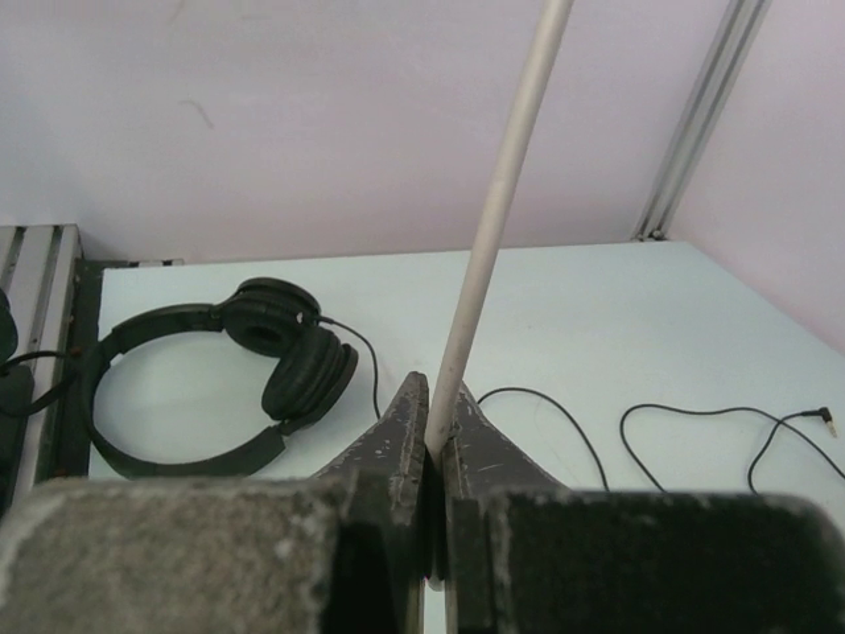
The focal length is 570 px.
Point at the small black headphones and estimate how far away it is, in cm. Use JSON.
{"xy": [268, 316], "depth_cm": 40.2}
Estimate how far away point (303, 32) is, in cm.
51.7
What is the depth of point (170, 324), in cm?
43.1
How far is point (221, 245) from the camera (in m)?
0.61
